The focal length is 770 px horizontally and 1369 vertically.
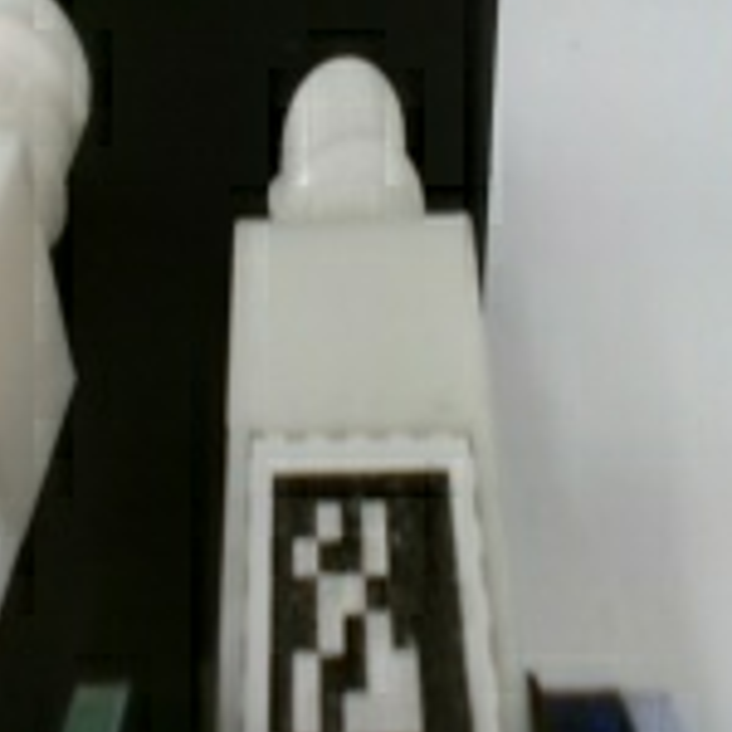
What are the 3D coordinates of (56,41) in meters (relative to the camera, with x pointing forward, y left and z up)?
(0.124, 0.051, 0.030)

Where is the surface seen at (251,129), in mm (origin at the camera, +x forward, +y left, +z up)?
(151, 23, 26)

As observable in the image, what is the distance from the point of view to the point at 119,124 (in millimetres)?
150

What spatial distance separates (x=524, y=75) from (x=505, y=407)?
0.164 ft

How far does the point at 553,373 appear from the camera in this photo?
13.0 centimetres

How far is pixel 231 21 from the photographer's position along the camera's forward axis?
16.3 centimetres

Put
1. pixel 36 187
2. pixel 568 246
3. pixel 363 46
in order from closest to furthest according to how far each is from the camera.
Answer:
1. pixel 36 187
2. pixel 568 246
3. pixel 363 46

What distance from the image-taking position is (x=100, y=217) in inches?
5.52

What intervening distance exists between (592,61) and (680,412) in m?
0.05

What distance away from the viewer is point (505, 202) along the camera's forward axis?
145mm

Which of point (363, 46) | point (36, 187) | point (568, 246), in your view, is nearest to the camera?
point (36, 187)

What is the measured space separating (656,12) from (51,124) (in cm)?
12.4

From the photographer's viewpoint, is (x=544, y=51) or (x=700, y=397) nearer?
(x=700, y=397)

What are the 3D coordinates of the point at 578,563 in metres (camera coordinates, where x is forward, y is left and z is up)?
(0.117, -0.031, -0.016)

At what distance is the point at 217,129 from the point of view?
15.1 cm

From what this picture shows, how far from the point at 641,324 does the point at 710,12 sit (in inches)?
2.28

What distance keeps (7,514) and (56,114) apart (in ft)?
0.12

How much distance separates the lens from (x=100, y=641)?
0.11 m

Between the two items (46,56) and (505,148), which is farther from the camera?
(505,148)

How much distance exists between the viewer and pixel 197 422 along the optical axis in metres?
0.12

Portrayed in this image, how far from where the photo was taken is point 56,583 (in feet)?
0.37

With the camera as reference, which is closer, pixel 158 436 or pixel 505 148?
pixel 158 436

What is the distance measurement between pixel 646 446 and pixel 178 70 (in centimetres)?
9.8
